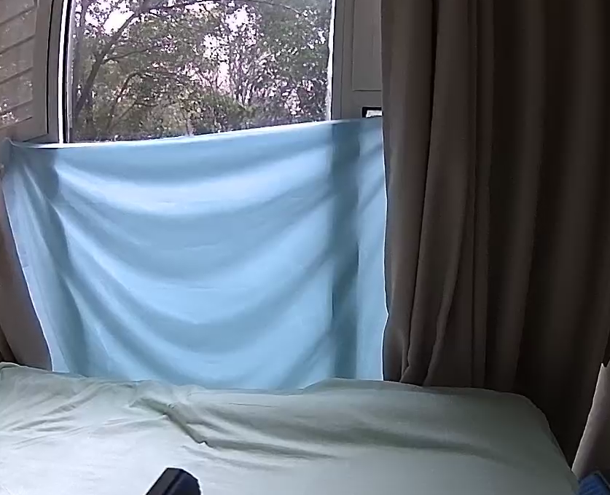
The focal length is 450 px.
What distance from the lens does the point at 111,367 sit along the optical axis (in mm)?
1251

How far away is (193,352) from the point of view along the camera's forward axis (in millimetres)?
1194

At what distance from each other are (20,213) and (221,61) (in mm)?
737

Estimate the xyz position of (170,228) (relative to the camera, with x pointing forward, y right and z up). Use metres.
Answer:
(1.122, -0.346, 0.058)

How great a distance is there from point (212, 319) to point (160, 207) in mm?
326

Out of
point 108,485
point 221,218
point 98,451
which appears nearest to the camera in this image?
point 108,485

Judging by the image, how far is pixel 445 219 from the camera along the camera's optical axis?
80.8cm

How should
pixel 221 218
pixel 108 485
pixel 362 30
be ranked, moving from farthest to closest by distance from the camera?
pixel 221 218, pixel 362 30, pixel 108 485

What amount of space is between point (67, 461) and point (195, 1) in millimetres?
1107

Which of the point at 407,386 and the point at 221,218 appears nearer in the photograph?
the point at 407,386

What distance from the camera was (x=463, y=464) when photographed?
656 millimetres

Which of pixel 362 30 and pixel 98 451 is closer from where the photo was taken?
pixel 98 451

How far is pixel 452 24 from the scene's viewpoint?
2.388 ft

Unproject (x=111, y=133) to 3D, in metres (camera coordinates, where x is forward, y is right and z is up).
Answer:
(1.132, -0.538, 0.334)

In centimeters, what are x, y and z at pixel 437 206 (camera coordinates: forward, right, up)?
(80.5, 24.1, 8.1)

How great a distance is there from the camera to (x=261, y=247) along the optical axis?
110.5 cm

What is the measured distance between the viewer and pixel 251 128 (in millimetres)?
1087

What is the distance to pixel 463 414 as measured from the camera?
2.492 ft

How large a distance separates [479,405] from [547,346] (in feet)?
0.775

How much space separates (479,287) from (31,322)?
127.2 centimetres

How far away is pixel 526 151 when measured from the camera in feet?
2.583

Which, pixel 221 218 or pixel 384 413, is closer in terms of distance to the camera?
pixel 384 413

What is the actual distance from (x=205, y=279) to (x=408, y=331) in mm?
545
